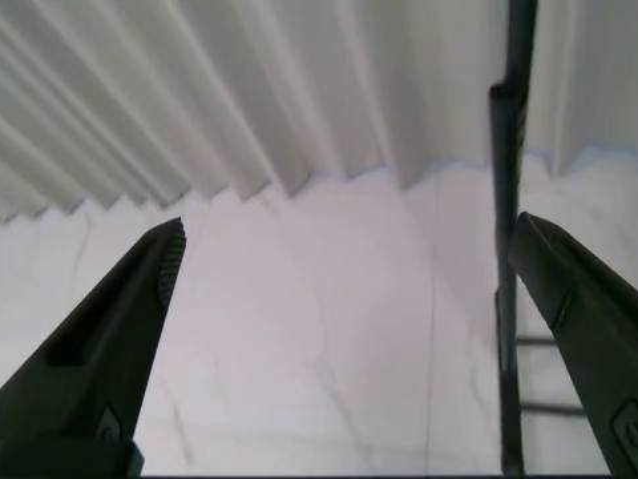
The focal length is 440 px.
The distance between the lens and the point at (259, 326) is 117 cm.
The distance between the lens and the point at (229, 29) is 101 cm.
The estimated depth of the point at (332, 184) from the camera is 140 cm.
